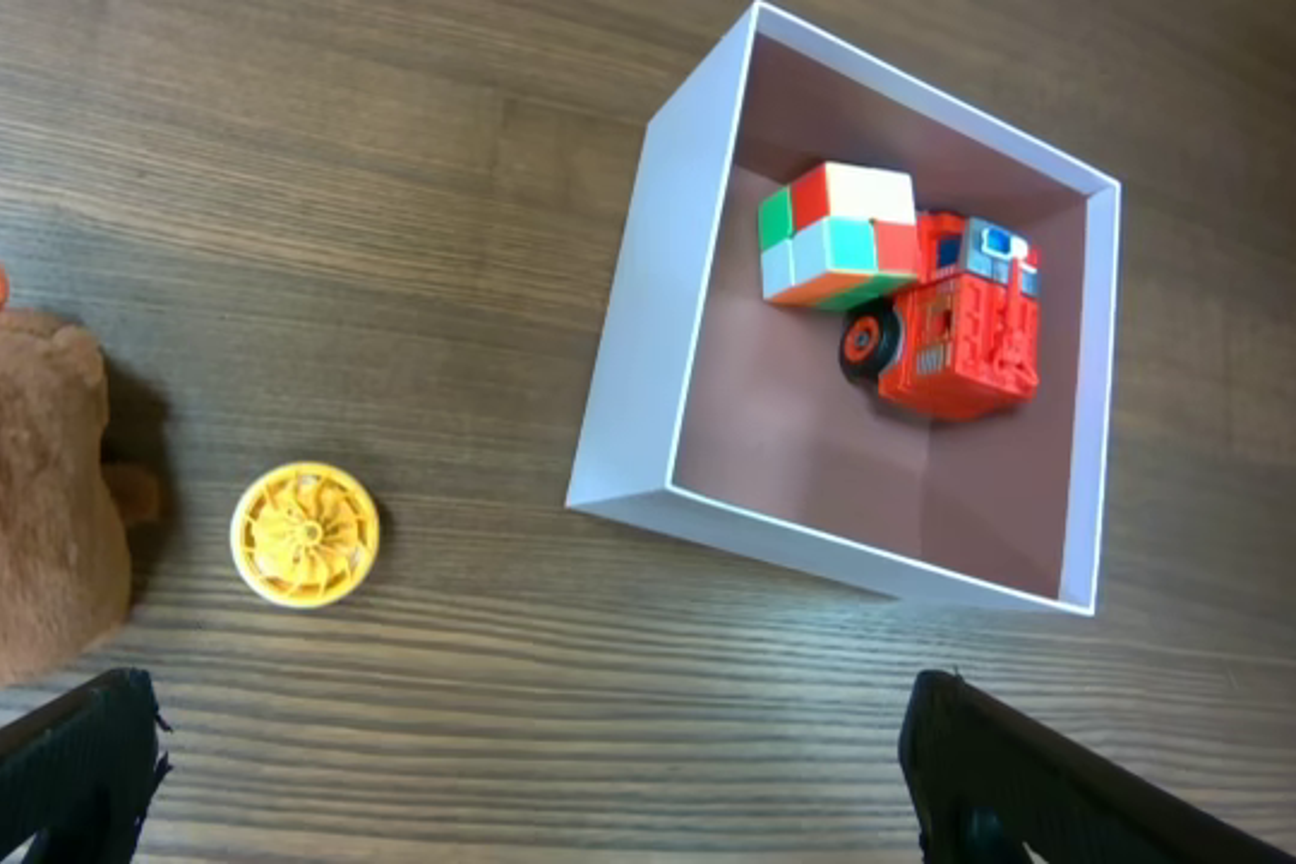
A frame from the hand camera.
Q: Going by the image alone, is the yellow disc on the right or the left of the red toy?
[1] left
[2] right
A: 1
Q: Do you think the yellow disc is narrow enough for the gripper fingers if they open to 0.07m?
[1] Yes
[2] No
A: 1
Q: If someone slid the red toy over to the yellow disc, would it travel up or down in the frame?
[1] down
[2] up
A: 1
